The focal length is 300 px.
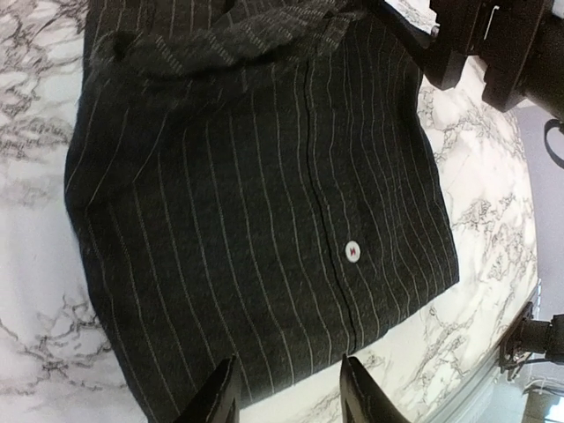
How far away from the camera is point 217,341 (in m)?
0.121

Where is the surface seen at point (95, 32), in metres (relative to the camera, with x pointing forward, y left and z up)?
(0.116, 0.104, 0.101)

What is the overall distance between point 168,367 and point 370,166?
0.160 metres

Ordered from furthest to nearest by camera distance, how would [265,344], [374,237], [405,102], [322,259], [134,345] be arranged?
[405,102]
[374,237]
[322,259]
[265,344]
[134,345]

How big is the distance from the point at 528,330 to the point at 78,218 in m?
0.630

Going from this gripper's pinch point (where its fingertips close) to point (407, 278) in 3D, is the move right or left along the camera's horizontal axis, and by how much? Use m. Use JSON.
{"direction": "right", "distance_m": 0.079}

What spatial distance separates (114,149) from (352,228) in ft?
0.419

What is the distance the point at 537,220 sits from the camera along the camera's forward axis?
1.690 ft

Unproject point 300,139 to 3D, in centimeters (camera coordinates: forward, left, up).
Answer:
(15.1, -0.7, 4.0)

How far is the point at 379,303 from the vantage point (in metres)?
0.167

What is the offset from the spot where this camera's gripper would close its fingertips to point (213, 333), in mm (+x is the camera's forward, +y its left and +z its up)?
(29, 34, 2)

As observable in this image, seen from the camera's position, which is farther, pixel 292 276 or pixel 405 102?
pixel 405 102

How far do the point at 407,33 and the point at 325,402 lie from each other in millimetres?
240

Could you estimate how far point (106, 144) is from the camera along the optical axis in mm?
101

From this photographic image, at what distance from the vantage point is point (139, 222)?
0.376 feet

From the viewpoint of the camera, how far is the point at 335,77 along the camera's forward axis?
162mm

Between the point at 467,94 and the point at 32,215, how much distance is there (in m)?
0.485

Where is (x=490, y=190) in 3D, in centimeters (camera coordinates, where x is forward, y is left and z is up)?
(35.4, -28.8, 3.8)

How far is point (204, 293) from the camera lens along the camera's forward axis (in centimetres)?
12.5

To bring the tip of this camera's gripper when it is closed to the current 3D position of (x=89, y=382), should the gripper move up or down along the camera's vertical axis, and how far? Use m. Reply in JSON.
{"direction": "down", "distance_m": 0.033}

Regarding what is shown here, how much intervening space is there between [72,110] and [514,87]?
215 mm

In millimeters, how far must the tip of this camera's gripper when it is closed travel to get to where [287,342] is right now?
43

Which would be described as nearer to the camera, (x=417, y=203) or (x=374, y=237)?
(x=374, y=237)

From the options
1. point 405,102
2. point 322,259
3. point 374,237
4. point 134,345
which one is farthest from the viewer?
point 405,102

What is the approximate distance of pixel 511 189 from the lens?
0.413m

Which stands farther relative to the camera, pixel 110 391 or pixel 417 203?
pixel 417 203

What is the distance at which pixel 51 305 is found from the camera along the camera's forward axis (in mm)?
110
